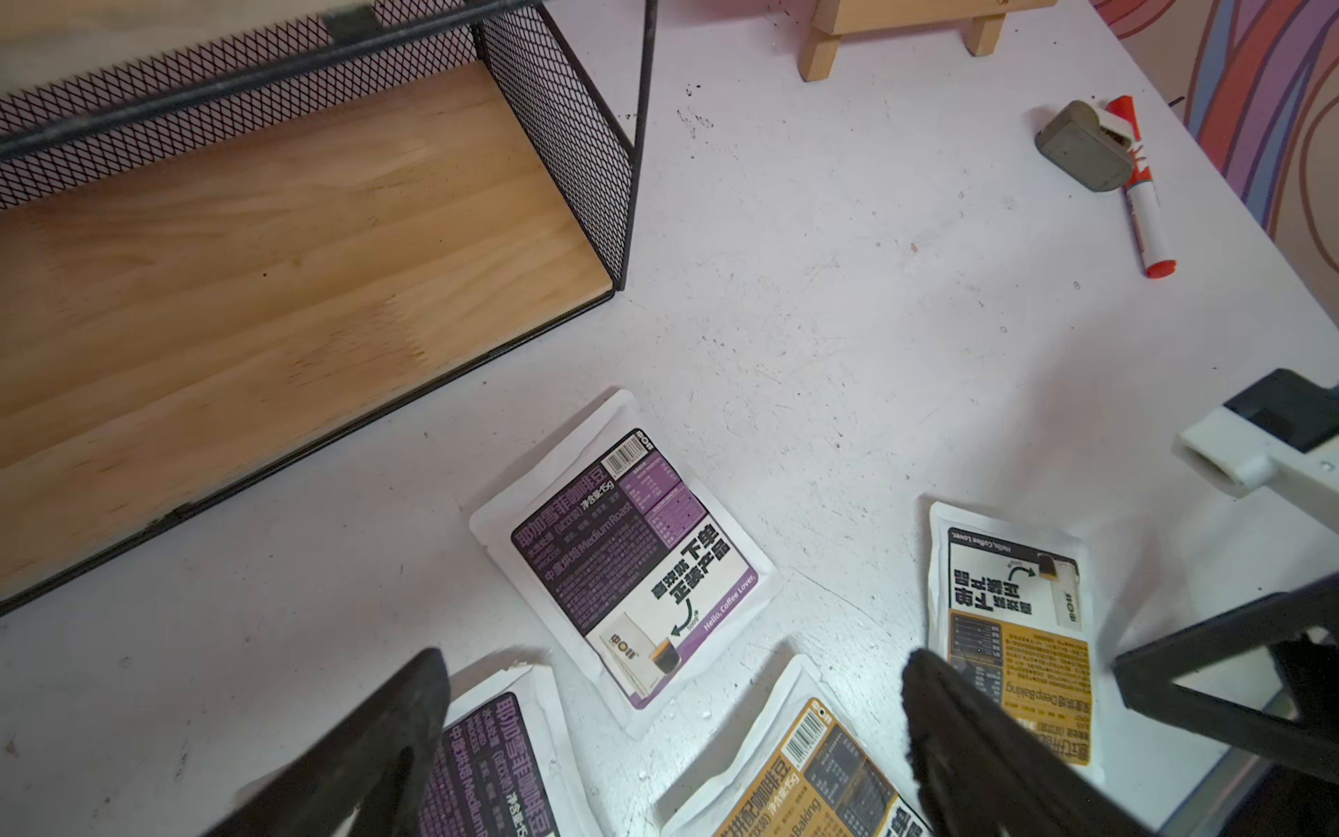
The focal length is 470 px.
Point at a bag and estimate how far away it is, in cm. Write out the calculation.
Location: (625, 553)
Endpoints: (542, 460), (711, 661)
Size in pixels = √((711 - 542)² + (661 - 460)²) = 263 px
True size ≈ 12.0 cm
Distance from the camera = focal length · true size / size in pixels = 470 · 12.0 / 263 = 21.4 cm
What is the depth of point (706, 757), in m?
0.215
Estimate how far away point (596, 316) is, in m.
0.259
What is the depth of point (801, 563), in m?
0.244
